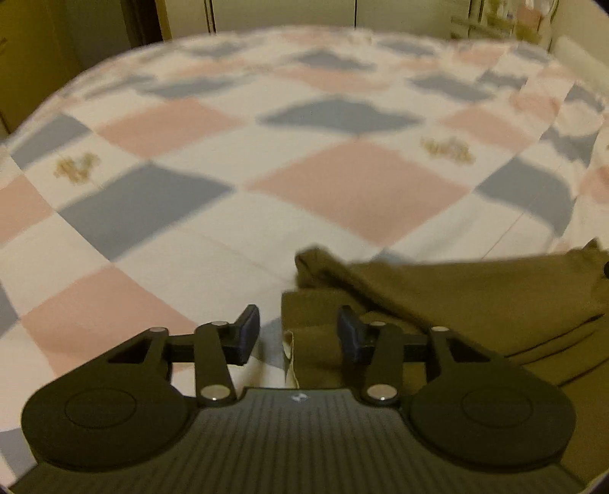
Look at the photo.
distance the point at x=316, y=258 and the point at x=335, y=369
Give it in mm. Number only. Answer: 68
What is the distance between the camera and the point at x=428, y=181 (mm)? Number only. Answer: 259
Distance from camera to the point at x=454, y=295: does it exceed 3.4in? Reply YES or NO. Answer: YES
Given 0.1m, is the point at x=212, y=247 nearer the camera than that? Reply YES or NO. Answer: NO
